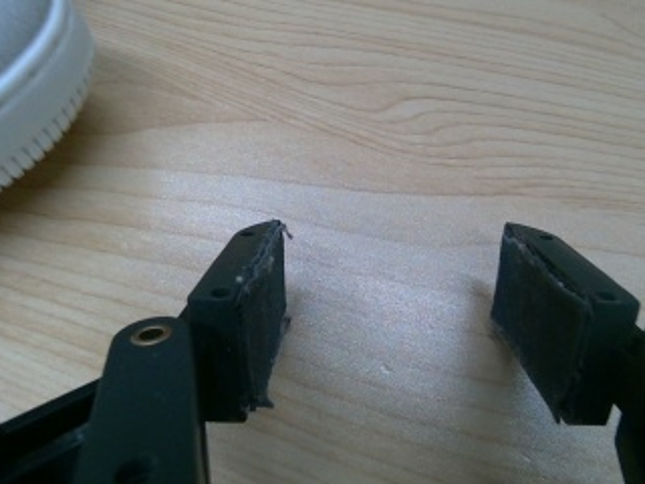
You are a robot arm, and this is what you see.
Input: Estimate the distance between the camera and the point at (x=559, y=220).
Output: Around 4.6 inches.
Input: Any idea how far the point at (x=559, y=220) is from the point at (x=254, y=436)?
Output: Estimated: 3.7 inches.
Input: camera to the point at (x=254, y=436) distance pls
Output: 3.7 inches or so.
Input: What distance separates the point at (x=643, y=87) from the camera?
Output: Estimated at 5.5 inches.
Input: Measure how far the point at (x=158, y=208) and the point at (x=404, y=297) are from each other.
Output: Roughly 2.8 inches.
